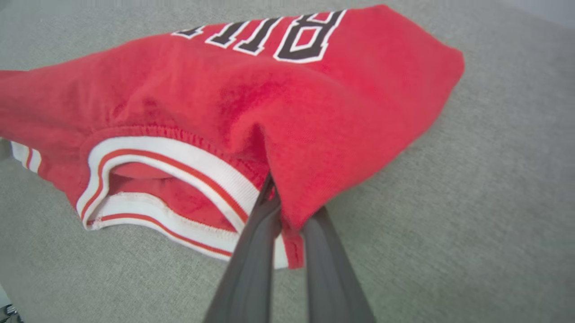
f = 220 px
Query: What is the distance between the camera and the garment at pixel (233, 103)? (Unit: inches) Roughly is fine.
Result: 4 in.
Query: Is the distance from the camera to the spot at pixel (497, 61) smaller than the distance from the camera to the spot at pixel (80, 31)?
Result: Yep.
Query: how far away is the spot at pixel (281, 71) from the camera in this shot
(Unit: inches) Roughly is fine.
Result: Looks like 3 in.
Query: Based on this photo, what's the distance between the spot at pixel (260, 219) and the garment at pixel (233, 103)? (Unit: inches) Roughly is fine.
Result: Looks like 2 in.
Query: Check which of the spot at pixel (64, 175) and the spot at pixel (260, 219) is farther from the camera.
Result: The spot at pixel (64, 175) is farther.
Query: Assess if the spot at pixel (106, 210) is at a larger distance from the camera than the spot at pixel (241, 93).
Result: Yep.
